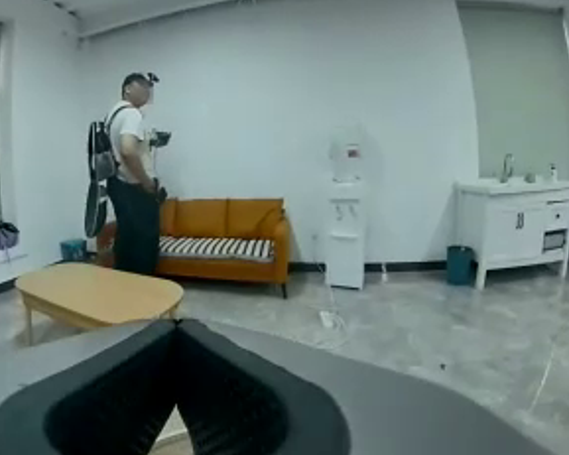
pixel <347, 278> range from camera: 8.6 ft
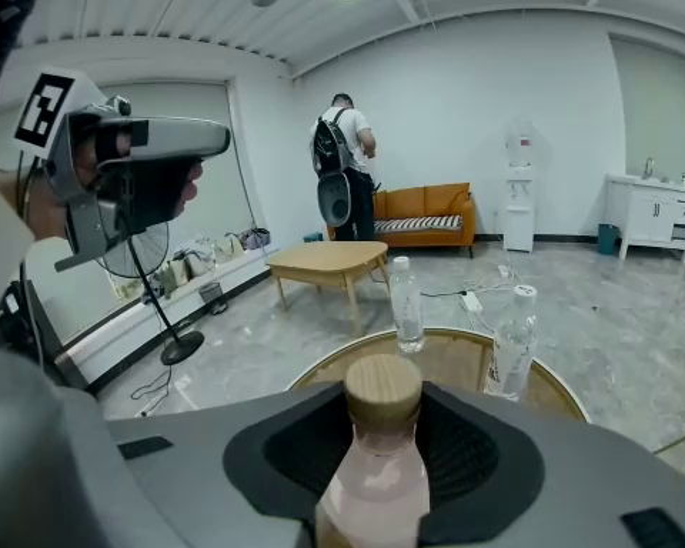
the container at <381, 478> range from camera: 1.0 ft
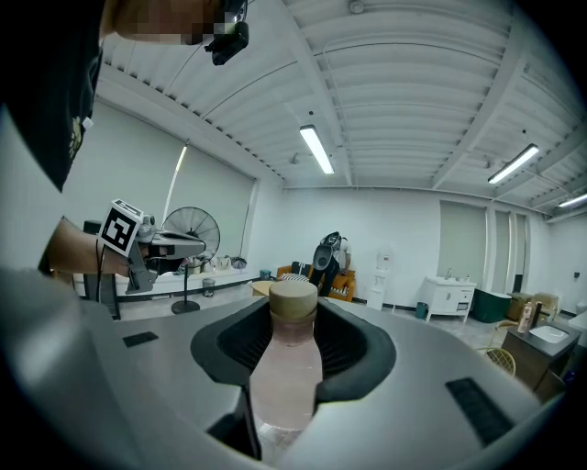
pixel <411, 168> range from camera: 7.0 ft
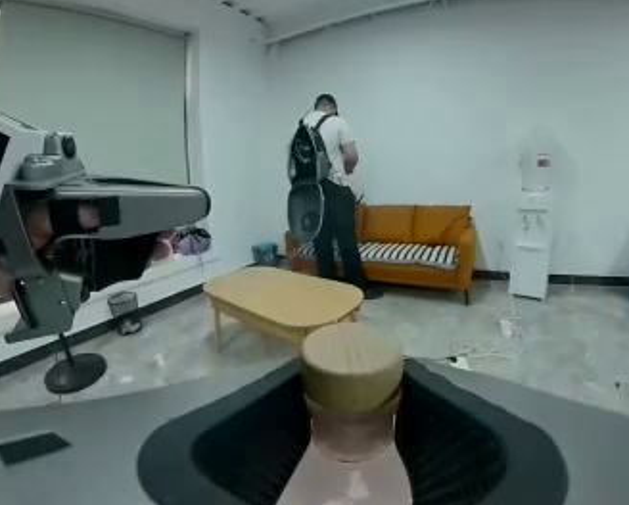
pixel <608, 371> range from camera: 3.4 ft
